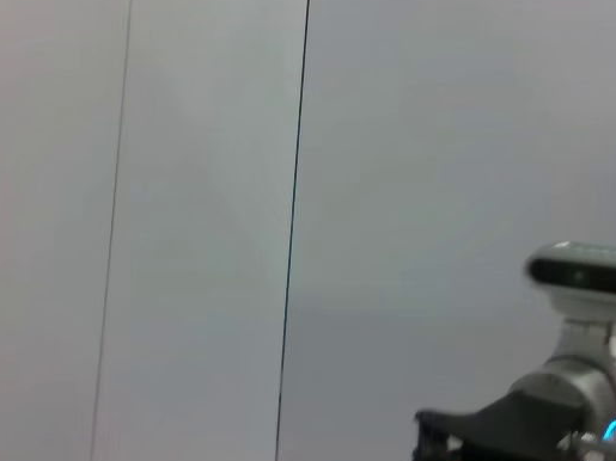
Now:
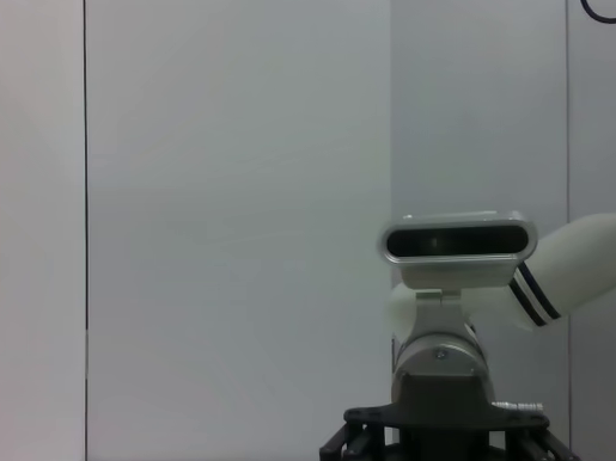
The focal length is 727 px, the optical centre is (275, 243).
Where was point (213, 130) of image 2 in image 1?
[419, 247]
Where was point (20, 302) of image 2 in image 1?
[223, 419]
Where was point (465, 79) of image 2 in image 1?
out of view
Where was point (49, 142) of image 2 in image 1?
[258, 254]
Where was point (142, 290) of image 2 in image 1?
[332, 405]
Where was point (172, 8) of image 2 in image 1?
[385, 122]
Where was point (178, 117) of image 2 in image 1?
[383, 231]
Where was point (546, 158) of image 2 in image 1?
out of view
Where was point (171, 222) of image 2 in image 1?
[367, 338]
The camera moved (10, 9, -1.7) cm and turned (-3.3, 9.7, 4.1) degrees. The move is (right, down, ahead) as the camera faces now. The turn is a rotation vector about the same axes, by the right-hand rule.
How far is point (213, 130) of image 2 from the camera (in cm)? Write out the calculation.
In image 1: (419, 247)
Lens distortion: small
Corrected for the turn = (419, 247) rotated by (3.3, -9.7, -4.1) degrees = (293, 200)
Parallax in x = 293 - 213 = 80 px
Pixels from centre = 293 - 275 = 18 px
Depth = (focal length * move right - pixels from centre * move ahead) / parallax = (727 * 10 - 18 * (-1.7)) / 80 = (7270 - (-30.6)) / 80 = 7300.6 / 80 = 91.3 cm
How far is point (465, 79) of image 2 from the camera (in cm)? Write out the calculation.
In image 1: out of view, so can't triangulate
Depth by eye ≈ 102.9 cm
